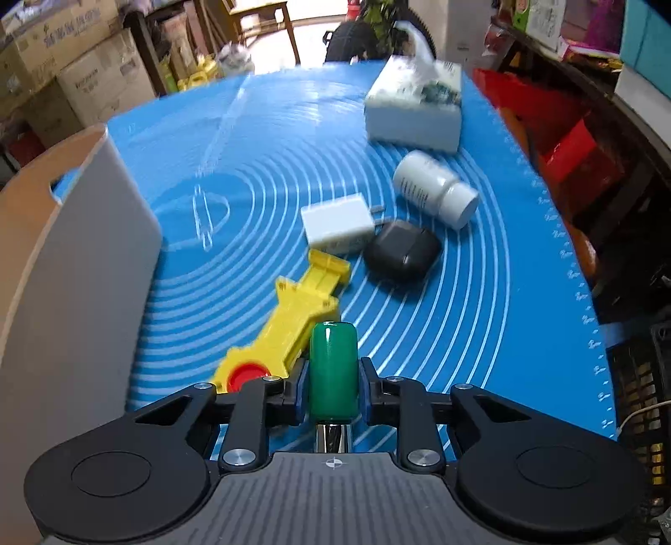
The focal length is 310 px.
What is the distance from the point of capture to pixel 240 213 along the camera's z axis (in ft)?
0.830

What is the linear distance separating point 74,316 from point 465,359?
232 mm

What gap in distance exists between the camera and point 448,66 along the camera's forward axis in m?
0.270

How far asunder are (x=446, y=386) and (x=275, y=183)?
21.7 centimetres

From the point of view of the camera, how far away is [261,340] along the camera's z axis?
172mm

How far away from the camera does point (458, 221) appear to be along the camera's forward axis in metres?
0.206

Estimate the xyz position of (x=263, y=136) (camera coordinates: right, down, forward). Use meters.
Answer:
(-0.080, -0.176, 0.309)

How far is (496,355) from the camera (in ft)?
0.580

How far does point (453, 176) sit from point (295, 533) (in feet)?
0.738

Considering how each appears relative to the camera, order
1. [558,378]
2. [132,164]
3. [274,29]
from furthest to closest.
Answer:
1. [274,29]
2. [132,164]
3. [558,378]

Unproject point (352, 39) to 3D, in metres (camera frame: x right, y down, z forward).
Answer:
(0.031, -0.487, 0.450)

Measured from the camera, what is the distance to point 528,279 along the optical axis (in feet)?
0.652

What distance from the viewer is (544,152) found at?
0.683 m

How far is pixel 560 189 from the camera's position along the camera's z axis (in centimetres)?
51.4

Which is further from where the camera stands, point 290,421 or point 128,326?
point 128,326

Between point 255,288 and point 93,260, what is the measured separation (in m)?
0.114

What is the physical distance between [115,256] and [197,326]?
7.7 centimetres

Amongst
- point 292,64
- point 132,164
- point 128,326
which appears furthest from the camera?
point 292,64

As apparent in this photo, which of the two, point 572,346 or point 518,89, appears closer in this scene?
point 572,346

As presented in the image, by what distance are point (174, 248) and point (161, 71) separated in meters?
1.179

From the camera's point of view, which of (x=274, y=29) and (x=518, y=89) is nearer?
(x=518, y=89)

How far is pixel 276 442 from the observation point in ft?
0.539

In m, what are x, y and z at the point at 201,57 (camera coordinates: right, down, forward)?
(-0.722, -1.277, 1.207)
